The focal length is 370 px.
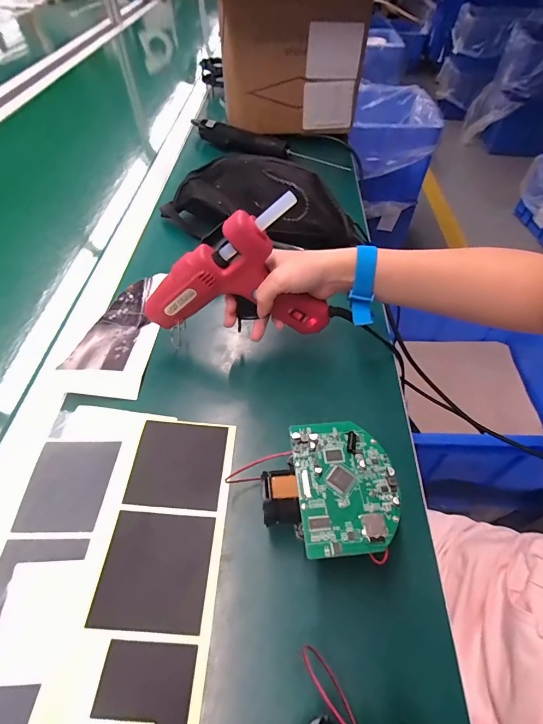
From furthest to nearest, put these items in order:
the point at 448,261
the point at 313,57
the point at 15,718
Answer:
the point at 313,57
the point at 448,261
the point at 15,718

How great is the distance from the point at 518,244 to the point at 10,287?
2687mm

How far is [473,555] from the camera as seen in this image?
1.322 ft

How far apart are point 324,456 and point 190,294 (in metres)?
0.19

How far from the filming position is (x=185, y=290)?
0.35 meters

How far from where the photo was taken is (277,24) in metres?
0.62

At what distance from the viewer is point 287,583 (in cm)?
28.8

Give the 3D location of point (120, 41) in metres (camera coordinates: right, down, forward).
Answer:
(-0.671, -1.423, 1.639)

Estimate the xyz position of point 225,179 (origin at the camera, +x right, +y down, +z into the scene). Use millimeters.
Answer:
(-67, -268, 541)

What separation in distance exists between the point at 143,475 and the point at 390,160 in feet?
4.72

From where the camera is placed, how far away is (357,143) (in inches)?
51.00

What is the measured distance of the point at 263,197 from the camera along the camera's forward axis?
1.708 ft

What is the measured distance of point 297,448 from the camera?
27.5 cm

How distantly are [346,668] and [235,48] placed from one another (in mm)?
864

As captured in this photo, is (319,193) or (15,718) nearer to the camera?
(15,718)

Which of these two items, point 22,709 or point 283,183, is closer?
point 22,709

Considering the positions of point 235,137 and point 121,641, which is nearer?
point 121,641

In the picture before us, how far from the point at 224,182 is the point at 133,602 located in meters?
0.52

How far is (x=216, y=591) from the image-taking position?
0.27 m

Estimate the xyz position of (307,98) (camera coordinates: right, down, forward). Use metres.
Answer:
(0.071, -0.519, 0.726)

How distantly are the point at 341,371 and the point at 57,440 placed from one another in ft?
1.01

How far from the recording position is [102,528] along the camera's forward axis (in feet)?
0.97

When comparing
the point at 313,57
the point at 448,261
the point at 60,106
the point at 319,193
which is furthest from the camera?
the point at 60,106
